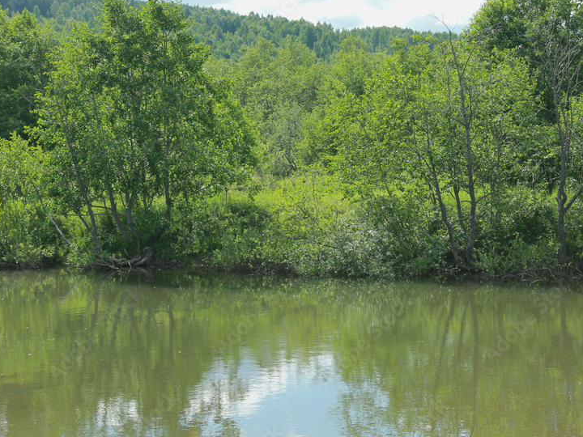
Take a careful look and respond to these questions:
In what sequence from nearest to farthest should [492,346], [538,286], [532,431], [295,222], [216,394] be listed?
[532,431] → [216,394] → [492,346] → [538,286] → [295,222]

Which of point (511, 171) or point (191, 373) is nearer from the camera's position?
point (191, 373)

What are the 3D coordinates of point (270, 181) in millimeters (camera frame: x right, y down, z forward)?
(-940, -1623, 27940)

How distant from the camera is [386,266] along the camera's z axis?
2034 centimetres

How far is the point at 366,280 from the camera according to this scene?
20678mm

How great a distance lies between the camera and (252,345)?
13198mm

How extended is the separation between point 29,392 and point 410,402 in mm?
5989

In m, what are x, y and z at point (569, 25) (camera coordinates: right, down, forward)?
(11.65, -8.08, 26.23)

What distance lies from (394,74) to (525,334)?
1022cm

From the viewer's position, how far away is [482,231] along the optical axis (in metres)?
20.5

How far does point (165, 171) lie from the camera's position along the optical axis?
22807 mm

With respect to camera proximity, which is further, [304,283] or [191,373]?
[304,283]

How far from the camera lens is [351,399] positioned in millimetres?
9828

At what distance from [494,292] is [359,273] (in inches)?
178

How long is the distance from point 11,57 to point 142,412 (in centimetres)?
3229

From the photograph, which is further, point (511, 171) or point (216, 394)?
point (511, 171)

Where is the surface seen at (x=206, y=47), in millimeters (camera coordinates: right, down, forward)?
(-3158, -6398, 23646)

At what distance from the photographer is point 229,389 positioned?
33.9 feet

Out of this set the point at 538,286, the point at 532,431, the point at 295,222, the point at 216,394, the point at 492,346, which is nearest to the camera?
the point at 532,431

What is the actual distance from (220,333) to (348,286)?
6.60 metres

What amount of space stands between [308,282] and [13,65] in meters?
24.3

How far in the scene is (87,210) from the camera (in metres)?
24.4

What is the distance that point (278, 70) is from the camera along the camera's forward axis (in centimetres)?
7522
